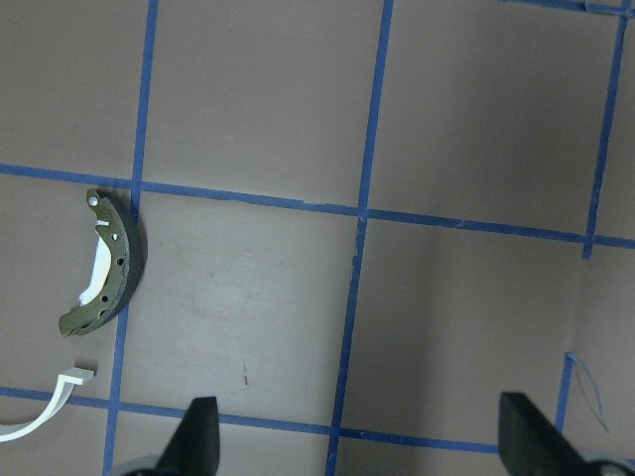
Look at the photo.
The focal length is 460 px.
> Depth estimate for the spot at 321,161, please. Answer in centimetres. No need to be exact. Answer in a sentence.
Seen from the camera, the spot at 321,161 lies at a depth of 48 cm.
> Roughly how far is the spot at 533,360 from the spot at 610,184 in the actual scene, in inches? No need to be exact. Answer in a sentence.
A string stretched from the spot at 533,360 to the spot at 610,184 would measure 8 in.
